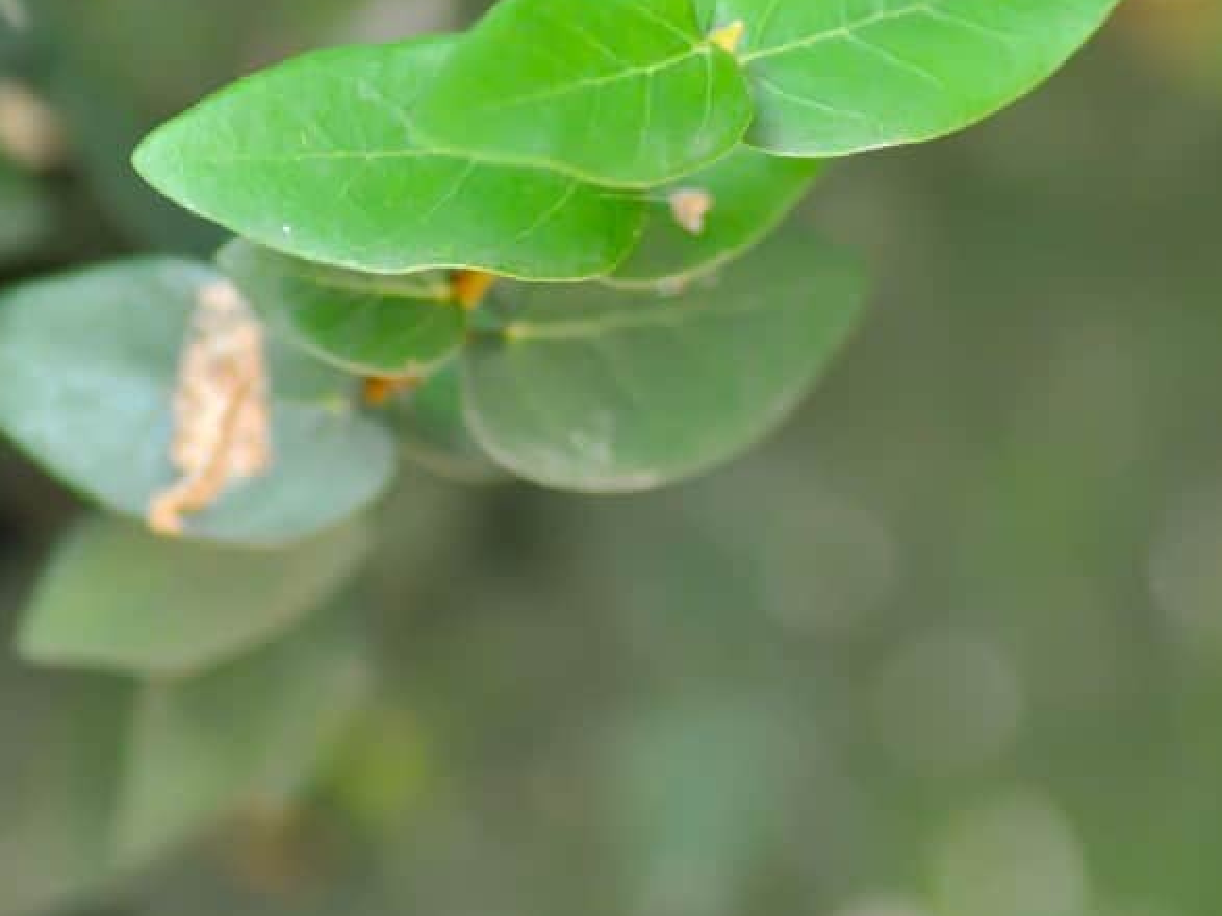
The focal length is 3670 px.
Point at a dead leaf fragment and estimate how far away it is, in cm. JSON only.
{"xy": [215, 406], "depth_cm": 33.5}
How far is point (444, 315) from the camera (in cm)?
32.5
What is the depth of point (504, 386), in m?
0.329
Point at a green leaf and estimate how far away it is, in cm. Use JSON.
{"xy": [371, 173], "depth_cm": 29.9}
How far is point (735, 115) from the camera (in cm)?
29.6
